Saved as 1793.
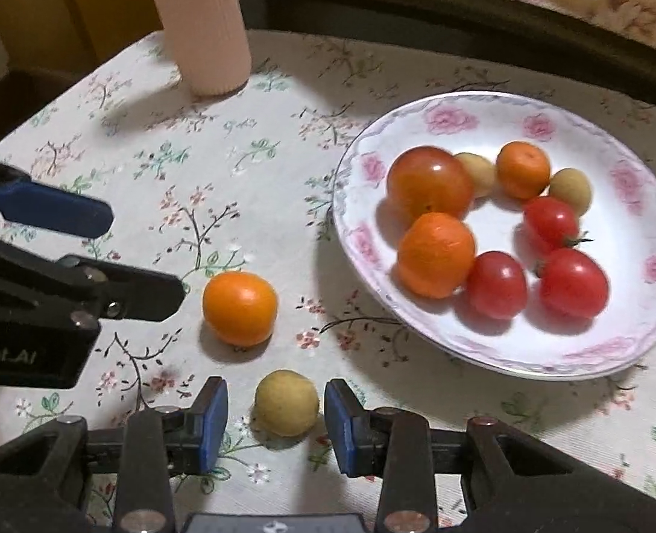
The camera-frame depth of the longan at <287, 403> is 0.141m.
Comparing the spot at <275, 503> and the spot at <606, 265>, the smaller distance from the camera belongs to the spot at <275, 503>.
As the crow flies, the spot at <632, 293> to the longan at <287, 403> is 0.165m.
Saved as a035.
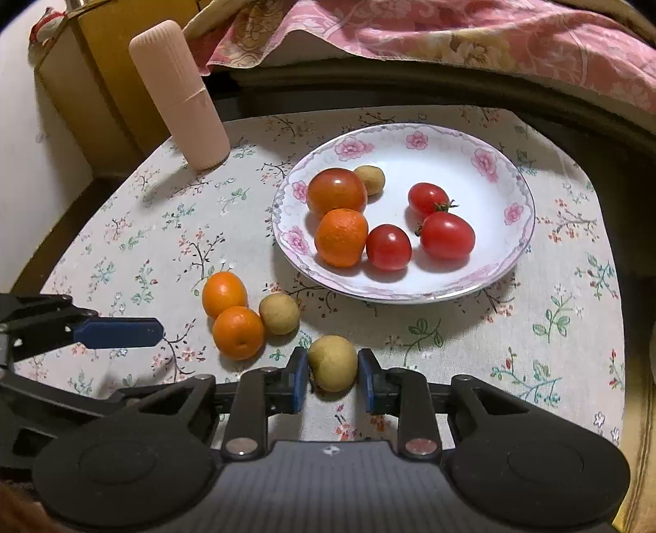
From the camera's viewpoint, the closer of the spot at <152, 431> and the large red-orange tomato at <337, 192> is the spot at <152, 431>.
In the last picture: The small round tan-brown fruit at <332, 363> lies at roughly 0.132m from the camera.
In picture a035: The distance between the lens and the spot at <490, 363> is 0.147m.
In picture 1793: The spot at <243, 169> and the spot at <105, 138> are 0.127m apart.
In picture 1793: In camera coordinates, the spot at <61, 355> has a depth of 0.088m.
